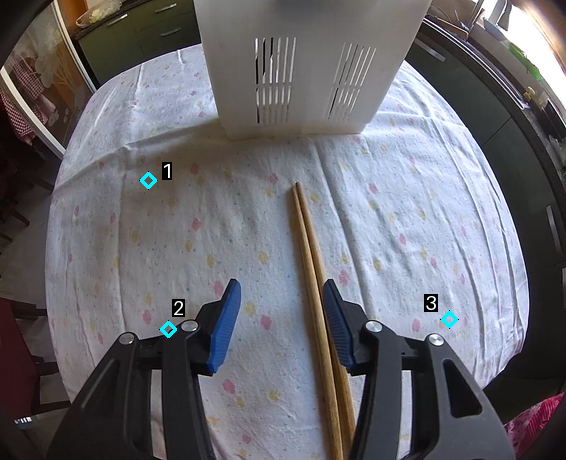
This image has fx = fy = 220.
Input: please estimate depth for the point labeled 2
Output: Roughly 13cm.
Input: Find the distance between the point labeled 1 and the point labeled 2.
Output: Close to 12cm.
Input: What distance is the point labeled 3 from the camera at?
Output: Its depth is about 14cm.
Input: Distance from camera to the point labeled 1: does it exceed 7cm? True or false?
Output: True
